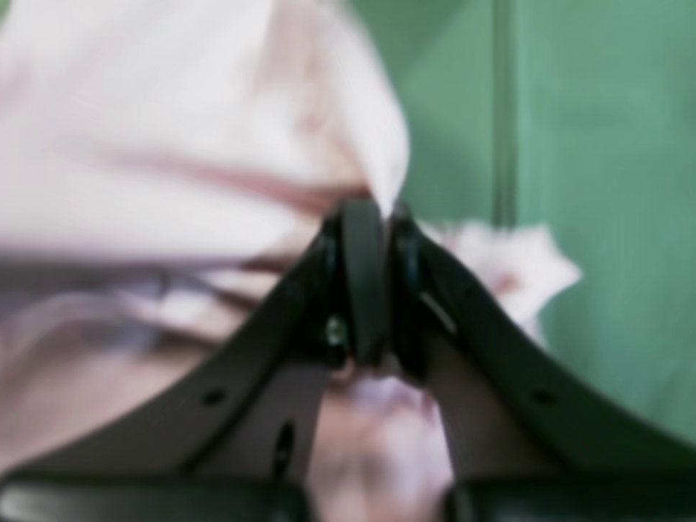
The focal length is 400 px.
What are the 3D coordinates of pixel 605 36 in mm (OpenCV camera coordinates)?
(125, -109, 182)

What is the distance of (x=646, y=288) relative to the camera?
137mm

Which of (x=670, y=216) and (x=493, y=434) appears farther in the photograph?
(x=670, y=216)

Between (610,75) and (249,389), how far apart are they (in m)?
0.205

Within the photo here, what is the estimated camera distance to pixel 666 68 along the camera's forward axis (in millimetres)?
170

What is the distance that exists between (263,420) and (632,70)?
21.4 centimetres

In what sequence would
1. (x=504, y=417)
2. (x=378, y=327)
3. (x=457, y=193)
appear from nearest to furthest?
1. (x=504, y=417)
2. (x=378, y=327)
3. (x=457, y=193)

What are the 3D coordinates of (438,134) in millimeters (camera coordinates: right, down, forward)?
(41, -57, 175)

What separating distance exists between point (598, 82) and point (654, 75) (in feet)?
0.084

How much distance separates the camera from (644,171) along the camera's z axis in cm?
15.4

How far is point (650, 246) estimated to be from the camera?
142 millimetres

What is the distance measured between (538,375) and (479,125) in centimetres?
14.2

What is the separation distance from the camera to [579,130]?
165 mm

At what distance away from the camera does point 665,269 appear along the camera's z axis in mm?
139

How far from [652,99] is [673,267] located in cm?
8.1

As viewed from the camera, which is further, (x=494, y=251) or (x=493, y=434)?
(x=494, y=251)

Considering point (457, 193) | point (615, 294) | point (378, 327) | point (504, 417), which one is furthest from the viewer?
point (457, 193)

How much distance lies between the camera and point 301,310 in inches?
3.17

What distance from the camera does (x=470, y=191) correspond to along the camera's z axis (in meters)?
0.163

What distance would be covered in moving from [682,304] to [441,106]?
0.126 meters

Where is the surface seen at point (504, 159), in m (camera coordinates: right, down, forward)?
(0.067, -0.044, 0.166)

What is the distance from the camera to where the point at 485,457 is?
0.065 m

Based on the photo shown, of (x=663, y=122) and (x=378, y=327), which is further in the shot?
(x=663, y=122)
